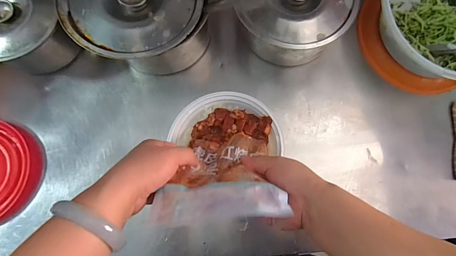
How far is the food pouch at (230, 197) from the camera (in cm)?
32.2
